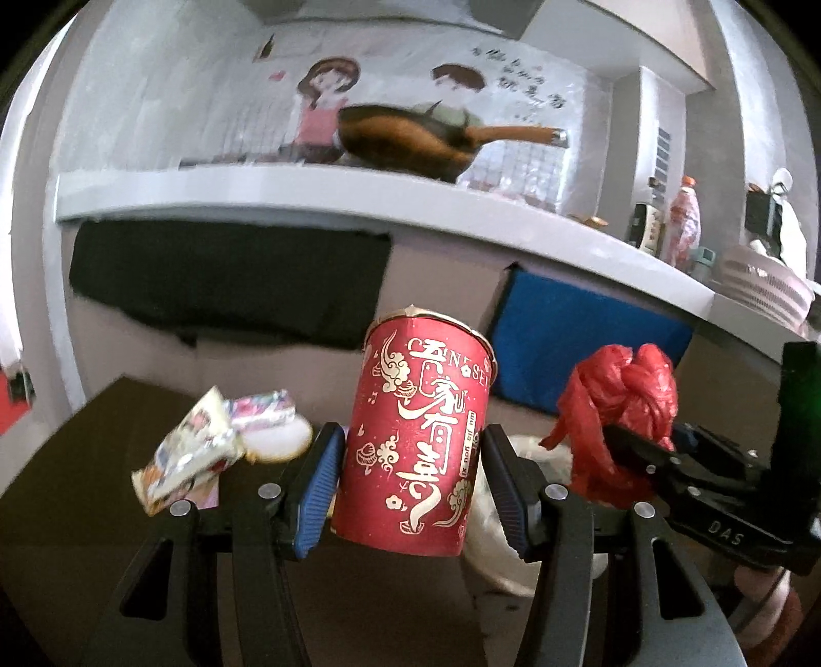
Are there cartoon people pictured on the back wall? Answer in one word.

Yes

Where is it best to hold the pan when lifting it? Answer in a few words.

By its wooden handle

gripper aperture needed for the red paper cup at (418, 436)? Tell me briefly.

1.8 inches, roughly.

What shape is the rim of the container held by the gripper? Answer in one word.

Round

